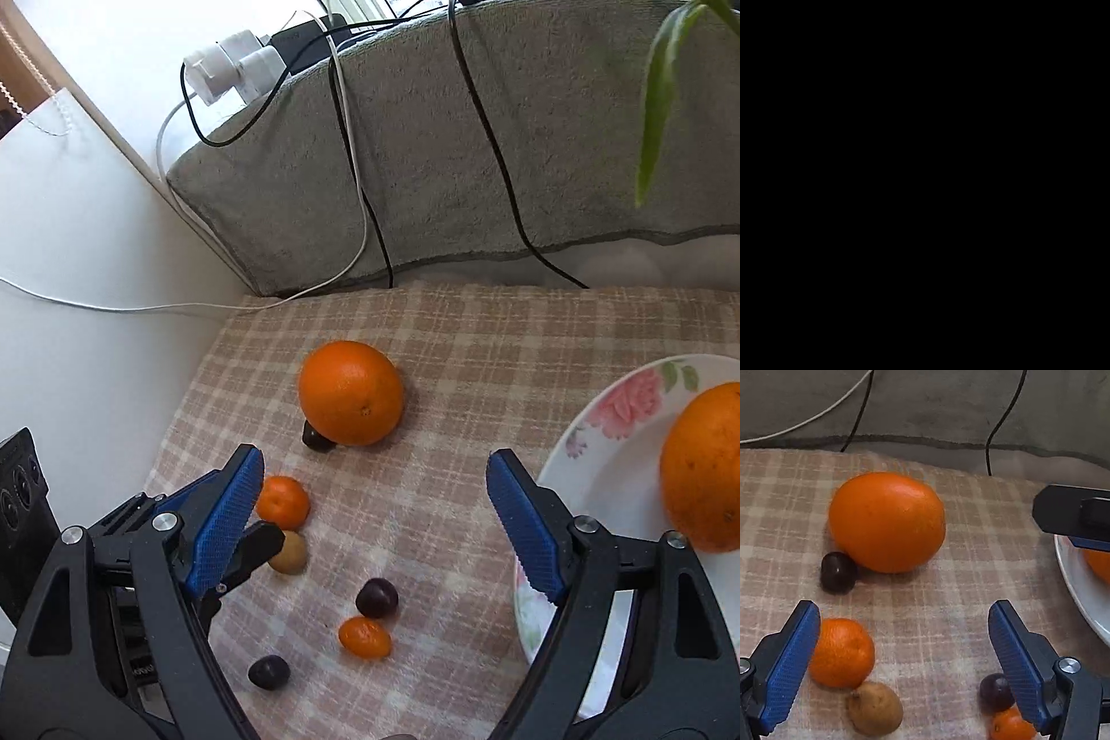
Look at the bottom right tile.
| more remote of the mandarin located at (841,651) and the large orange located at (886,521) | The large orange. |
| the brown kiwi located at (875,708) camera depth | 13 centimeters. |
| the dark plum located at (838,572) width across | 2 centimeters. |
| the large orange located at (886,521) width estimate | 7 centimeters. |
